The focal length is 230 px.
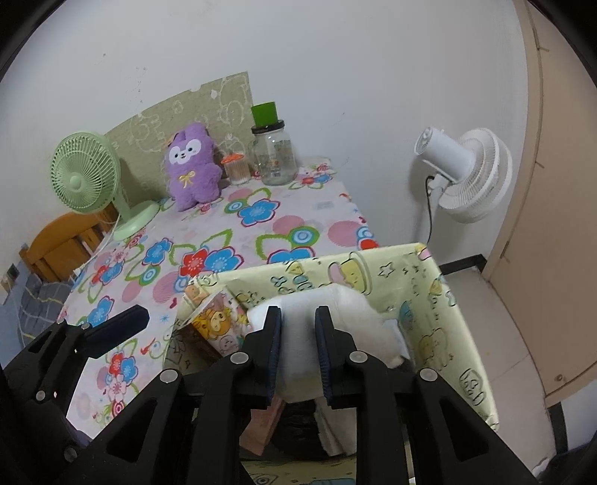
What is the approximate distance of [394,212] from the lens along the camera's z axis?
756 millimetres

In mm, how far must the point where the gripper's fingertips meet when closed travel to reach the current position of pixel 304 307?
14

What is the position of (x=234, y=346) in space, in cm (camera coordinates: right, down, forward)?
(-4.4, 6.4, 14.9)

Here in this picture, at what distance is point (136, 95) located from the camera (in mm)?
397

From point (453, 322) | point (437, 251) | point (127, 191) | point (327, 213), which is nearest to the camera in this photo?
point (453, 322)

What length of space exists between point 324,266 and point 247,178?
461 millimetres

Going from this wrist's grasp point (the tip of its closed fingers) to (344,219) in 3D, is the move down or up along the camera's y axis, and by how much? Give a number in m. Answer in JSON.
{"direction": "up", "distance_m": 0.097}

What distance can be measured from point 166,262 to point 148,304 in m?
0.09

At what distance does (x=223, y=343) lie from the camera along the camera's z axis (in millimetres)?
143

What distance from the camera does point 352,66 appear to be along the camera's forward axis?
0.43 m

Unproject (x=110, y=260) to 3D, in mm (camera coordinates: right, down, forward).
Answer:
(-456, 11, 427)

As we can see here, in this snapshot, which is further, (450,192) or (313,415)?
(450,192)

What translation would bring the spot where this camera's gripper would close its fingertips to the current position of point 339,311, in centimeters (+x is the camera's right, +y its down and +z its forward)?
(2.6, 0.0, 1.5)

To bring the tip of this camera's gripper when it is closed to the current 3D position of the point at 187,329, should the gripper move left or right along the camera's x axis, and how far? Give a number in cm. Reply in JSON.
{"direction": "left", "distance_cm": 7.4}

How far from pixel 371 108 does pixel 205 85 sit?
0.45 metres

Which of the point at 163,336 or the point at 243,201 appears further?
the point at 243,201

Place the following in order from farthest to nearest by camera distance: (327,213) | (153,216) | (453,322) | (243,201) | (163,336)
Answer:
(153,216) → (243,201) → (327,213) → (163,336) → (453,322)

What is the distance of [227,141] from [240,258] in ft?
1.29

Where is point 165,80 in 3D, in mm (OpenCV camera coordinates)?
(-345, -460, 396)

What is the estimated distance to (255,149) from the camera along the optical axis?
45.3cm

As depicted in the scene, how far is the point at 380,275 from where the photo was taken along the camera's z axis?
17.6cm

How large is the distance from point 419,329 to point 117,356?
0.38 meters

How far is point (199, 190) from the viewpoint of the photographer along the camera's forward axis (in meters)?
0.49

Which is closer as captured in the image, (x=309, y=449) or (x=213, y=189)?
(x=309, y=449)

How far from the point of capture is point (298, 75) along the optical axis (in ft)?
1.47

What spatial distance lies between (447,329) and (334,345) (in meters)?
0.09

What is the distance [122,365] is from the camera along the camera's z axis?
0.22 metres
